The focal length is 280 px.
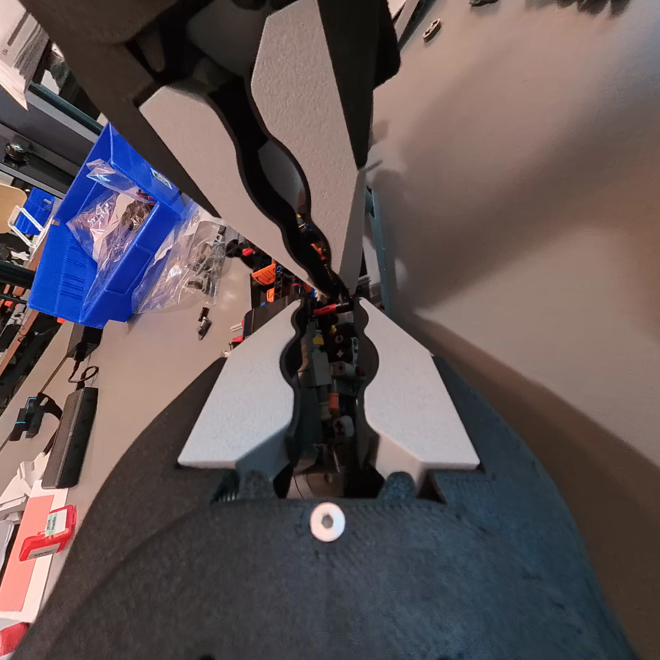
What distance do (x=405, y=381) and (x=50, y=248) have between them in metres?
0.606

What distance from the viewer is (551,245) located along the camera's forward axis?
0.129 m

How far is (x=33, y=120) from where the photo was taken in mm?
496

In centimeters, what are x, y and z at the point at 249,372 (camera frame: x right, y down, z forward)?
(-2.5, 1.3, 8.7)

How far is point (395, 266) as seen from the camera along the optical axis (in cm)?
17.5

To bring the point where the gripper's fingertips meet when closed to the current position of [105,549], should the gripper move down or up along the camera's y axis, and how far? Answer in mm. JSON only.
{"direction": "down", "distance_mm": 54}

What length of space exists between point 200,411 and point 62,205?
0.664 m

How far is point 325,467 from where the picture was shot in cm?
13.1

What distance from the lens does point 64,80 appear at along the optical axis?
6.510 ft

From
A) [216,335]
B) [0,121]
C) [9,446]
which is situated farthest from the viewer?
[9,446]

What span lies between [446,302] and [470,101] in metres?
0.139

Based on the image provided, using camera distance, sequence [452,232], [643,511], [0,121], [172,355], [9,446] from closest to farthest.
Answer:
[643,511] → [452,232] → [172,355] → [0,121] → [9,446]

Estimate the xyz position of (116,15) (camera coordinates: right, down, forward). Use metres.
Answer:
(-0.055, -0.081, 0.071)

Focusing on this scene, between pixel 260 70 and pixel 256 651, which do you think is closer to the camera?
pixel 256 651

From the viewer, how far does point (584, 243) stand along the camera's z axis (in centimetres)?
12.2

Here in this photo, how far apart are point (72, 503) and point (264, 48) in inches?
19.93

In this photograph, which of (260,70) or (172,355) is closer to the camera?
(260,70)

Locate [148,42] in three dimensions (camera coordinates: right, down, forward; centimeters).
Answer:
(-5.0, -7.9, 7.6)

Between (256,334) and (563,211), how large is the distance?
0.151 meters

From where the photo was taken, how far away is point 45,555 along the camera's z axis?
1.059ft

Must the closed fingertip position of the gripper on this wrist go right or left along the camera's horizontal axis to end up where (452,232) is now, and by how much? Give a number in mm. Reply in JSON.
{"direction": "right", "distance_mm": 71}

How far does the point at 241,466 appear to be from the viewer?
2.46 inches

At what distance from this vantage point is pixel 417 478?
0.063 meters

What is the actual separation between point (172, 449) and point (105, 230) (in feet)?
1.759

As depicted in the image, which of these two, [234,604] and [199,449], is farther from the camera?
[199,449]

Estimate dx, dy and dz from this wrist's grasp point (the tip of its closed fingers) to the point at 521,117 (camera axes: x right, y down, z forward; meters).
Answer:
(0.108, -0.104, 0.004)

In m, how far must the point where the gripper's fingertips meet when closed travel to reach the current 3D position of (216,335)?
0.163
